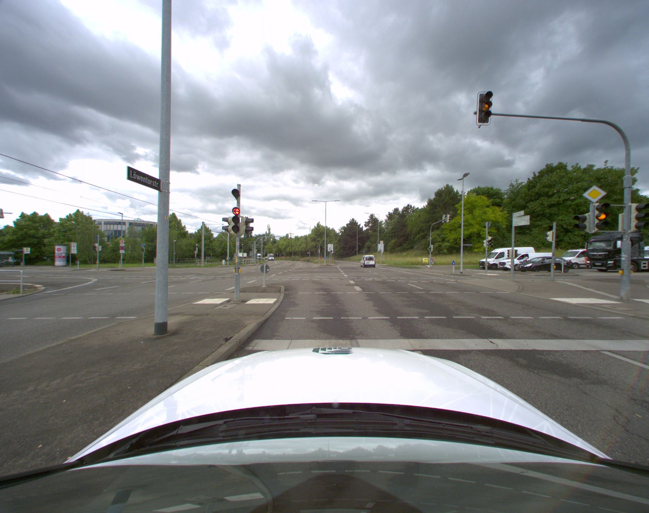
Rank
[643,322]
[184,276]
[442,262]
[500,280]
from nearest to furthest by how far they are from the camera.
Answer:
[643,322] < [500,280] < [184,276] < [442,262]

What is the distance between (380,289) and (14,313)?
11.9 meters

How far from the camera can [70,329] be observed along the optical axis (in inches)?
208

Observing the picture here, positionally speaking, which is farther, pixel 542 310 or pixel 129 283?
pixel 129 283

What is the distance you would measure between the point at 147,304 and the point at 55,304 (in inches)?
123

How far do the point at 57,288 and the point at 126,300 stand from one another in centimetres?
827

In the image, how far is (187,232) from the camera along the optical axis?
63.3 meters

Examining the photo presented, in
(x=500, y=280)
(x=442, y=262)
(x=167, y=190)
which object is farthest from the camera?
(x=442, y=262)

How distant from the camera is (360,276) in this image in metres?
18.2

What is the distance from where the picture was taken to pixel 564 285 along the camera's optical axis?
449 inches

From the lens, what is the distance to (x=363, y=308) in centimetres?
702

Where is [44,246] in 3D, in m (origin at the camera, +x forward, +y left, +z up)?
(53.83, 63.12, 1.97)

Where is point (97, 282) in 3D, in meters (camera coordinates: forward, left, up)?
(15.49, 14.76, -1.75)

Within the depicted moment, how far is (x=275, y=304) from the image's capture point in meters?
7.52

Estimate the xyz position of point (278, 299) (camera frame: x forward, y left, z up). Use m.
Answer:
(8.49, 1.78, -1.54)

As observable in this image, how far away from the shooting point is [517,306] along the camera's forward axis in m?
7.18

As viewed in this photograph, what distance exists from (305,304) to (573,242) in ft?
177

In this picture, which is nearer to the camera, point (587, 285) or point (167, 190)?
point (167, 190)

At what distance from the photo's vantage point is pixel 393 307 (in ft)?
23.5

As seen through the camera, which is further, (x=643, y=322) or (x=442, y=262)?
(x=442, y=262)

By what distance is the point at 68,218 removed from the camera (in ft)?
175

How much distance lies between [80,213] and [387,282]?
71618 mm

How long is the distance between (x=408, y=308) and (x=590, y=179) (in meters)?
54.5
